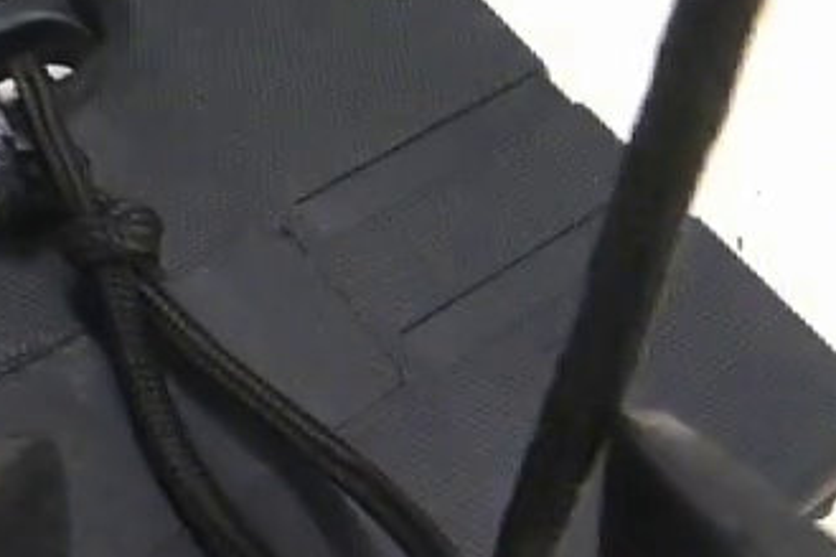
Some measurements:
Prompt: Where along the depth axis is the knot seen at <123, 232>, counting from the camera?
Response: Around 0.262 meters.

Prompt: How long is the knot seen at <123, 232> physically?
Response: I'd guess 0.021 meters.

